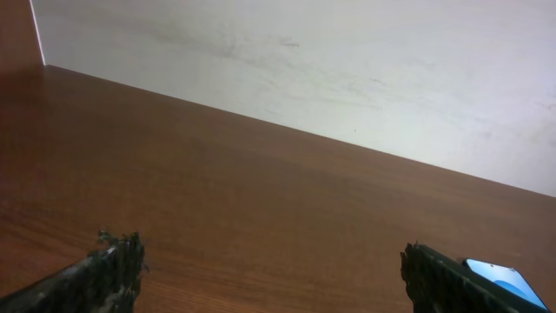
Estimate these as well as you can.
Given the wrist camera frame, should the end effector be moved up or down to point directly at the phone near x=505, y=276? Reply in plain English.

To line up on the phone near x=505, y=276, the camera view shows the gripper should go down.

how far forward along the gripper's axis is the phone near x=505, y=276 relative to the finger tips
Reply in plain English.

Projected onto the approach axis, the distance from the fingertips to the phone near x=505, y=276 comes to 18.6 centimetres.

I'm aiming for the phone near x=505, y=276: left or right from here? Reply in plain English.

For alignment with the phone near x=505, y=276, the direction of travel is right.

